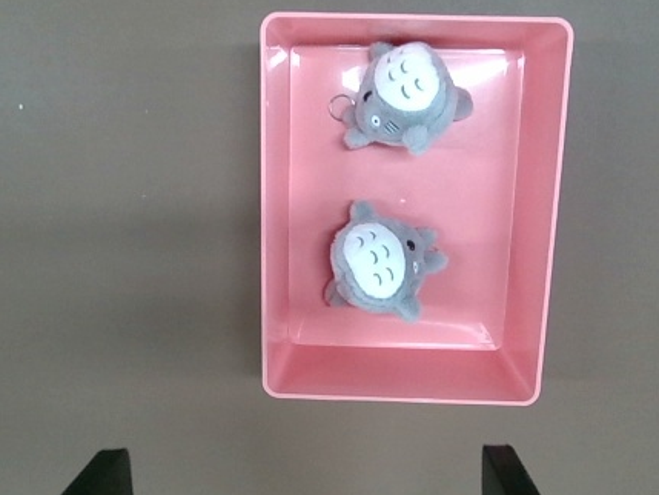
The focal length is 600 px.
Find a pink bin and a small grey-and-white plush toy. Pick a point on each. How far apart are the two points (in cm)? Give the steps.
Pink bin: at (484, 185), depth ≈ 57.5 cm
Small grey-and-white plush toy: at (384, 257), depth ≈ 52.4 cm
Gap across the image ≈ 12.1 cm
Depth gap = 57.5 - 52.4 = 5.1 cm
Total distance = sqrt(gap across the image^2 + depth gap^2) = sqrt(12.1^2 + 5.1^2) = 13.1 cm
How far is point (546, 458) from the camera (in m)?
0.632
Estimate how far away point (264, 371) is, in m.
0.521
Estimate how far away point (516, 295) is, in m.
0.567
